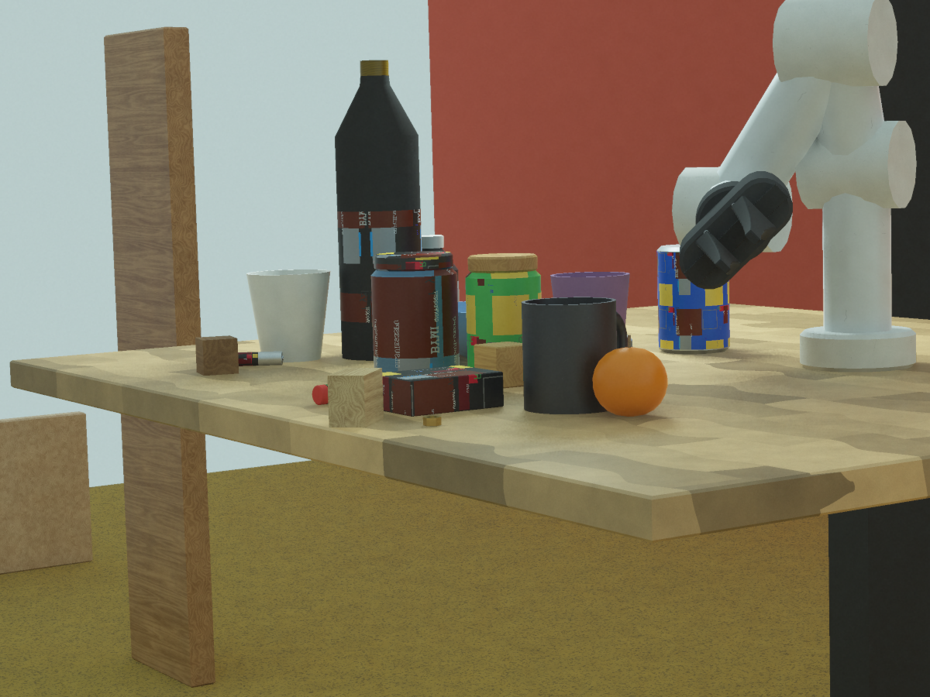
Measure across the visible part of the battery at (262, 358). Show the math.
Physical size ≈ 4.5 cm
Edge pixels: (239, 359), (283, 358)
Size in the image = √((283 - 239)² + (359 - 358)²) = 44 px
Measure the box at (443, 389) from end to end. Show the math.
Physical size ≈ 10.2 cm
Edge pixels: (383, 395), (502, 384)
Size in the image = √((502 - 383)² + (395 - 384)²) = 120 px
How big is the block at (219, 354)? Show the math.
Physical size ≈ 4.1 cm
Edge pixels: (196, 356), (237, 354)
Size in the image = √((237 - 196)² + (356 - 354)²) = 41 px
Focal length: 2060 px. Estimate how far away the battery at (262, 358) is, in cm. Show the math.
Depth = focal length × physical size / size in the image = 2060 × 4.5 / 44 = 210.7 cm
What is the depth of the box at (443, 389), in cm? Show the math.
Depth = focal length × physical size / size in the image = 2060 × 10.2 / 120 = 175.1 cm
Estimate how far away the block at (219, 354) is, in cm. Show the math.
Depth = focal length × physical size / size in the image = 2060 × 4.1 / 41 = 206.0 cm
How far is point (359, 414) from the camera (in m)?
1.642
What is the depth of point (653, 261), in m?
6.397
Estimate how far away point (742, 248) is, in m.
1.816
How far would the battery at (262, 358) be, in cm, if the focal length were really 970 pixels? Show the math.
Depth = focal length × physical size / size in the image = 970 × 4.5 / 44 = 99.2 cm
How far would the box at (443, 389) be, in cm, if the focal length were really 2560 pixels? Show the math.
Depth = focal length × physical size / size in the image = 2560 × 10.2 / 120 = 217.6 cm
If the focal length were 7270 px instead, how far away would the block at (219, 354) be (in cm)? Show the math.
Depth = focal length × physical size / size in the image = 7270 × 4.1 / 41 = 727.0 cm
